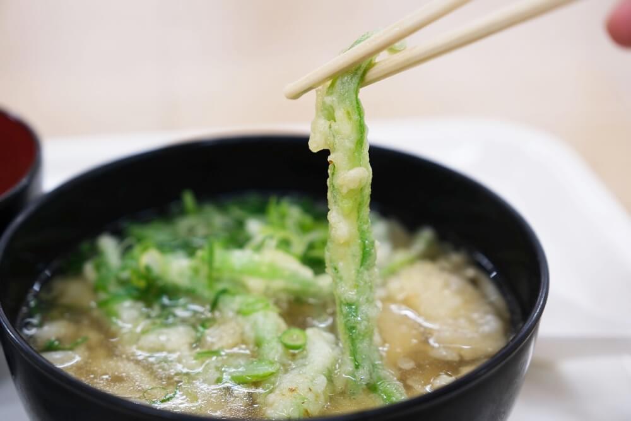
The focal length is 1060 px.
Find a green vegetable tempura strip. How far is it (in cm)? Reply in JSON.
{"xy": [352, 228], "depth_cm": 28.1}
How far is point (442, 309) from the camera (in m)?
0.33
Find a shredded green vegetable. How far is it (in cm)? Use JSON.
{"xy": [254, 372], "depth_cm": 29.9}
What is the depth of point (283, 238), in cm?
36.0
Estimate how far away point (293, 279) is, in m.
0.34
